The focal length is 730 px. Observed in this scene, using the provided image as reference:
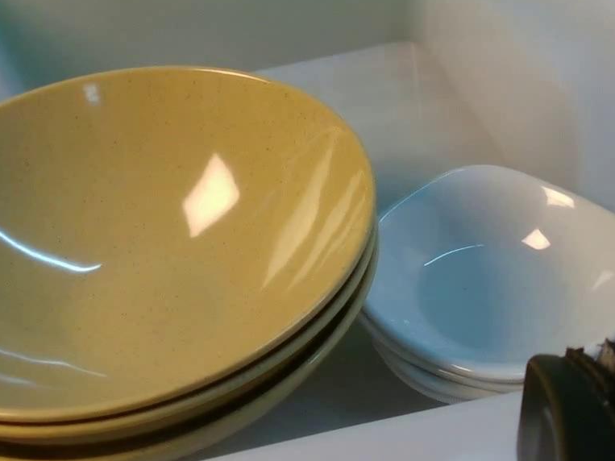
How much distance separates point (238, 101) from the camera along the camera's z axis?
40.8 cm

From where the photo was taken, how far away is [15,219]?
380 millimetres

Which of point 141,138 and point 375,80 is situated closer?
point 141,138

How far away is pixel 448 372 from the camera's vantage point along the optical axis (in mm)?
339

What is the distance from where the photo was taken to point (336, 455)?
0.597 ft

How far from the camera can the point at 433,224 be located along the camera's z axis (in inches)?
16.25

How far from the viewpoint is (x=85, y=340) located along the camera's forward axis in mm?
370

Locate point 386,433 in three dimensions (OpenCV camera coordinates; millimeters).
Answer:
(20, 52, 185)

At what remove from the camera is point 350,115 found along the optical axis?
1.927 feet

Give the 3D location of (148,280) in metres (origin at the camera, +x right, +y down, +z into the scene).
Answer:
(-0.087, 0.027, 0.401)

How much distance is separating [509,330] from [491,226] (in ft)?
0.22

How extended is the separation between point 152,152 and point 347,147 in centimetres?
12.4

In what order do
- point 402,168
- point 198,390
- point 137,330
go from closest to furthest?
point 198,390, point 137,330, point 402,168

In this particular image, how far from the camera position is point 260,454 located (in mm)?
184

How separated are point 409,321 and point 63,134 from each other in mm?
213

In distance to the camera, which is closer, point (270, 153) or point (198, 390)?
point (198, 390)

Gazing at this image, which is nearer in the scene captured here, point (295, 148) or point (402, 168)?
point (295, 148)

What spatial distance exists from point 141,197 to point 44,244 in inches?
2.30

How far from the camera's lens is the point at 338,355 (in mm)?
392

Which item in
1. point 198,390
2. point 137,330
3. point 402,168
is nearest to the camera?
point 198,390

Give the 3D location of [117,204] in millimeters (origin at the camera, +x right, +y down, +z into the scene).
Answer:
(-107, -15, 411)

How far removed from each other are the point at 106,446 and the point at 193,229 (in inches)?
6.49

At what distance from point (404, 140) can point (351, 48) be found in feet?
0.50
